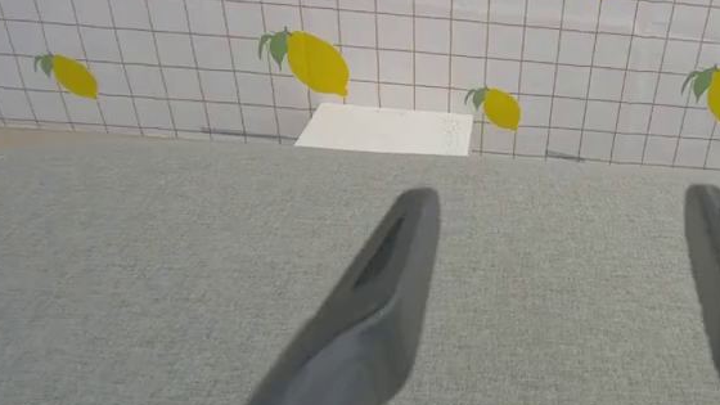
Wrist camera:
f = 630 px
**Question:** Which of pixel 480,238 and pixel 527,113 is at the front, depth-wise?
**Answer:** pixel 480,238

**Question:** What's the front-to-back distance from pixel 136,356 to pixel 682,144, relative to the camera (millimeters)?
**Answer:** 592

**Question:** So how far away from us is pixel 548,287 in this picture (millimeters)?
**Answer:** 286

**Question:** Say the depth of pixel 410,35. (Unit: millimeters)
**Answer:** 867

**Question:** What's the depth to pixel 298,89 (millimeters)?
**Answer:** 951

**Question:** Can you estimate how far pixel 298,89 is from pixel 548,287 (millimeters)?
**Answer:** 716

